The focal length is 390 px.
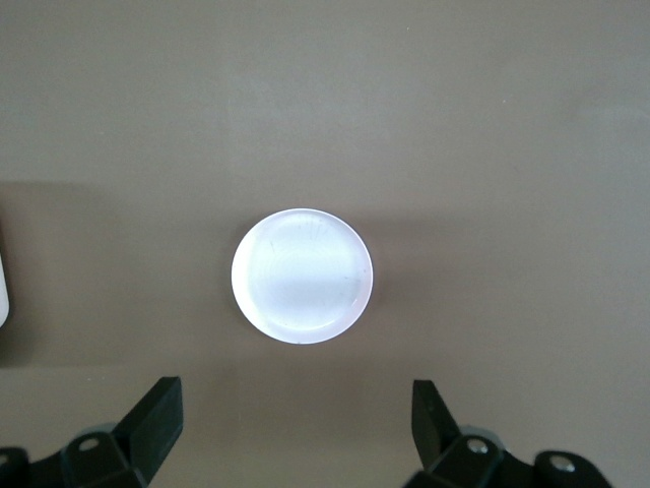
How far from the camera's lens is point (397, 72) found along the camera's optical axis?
0.479m

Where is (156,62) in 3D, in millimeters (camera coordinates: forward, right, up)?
(472, -207, 222)

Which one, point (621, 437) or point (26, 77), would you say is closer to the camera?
point (26, 77)

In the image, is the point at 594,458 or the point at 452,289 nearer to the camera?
the point at 452,289

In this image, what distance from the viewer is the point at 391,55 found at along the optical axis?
475 millimetres

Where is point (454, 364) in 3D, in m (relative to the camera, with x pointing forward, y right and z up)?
(0.565, 0.183, -0.171)

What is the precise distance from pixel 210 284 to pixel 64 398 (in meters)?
0.283

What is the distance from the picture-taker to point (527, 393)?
577 millimetres

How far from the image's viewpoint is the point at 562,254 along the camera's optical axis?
0.533 meters

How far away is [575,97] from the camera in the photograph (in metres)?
0.489

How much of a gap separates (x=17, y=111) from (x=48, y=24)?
0.110m

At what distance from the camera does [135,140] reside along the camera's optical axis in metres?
0.491

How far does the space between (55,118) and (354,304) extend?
0.446 m

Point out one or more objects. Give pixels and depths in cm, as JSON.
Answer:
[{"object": "box", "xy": [3, 286], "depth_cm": 50.9}, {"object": "pink plate", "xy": [302, 277], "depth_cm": 53.1}]

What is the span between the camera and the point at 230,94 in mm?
482

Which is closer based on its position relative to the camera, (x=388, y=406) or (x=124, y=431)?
(x=124, y=431)

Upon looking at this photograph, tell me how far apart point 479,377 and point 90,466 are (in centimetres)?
56.7

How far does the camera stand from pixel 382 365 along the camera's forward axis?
0.563m
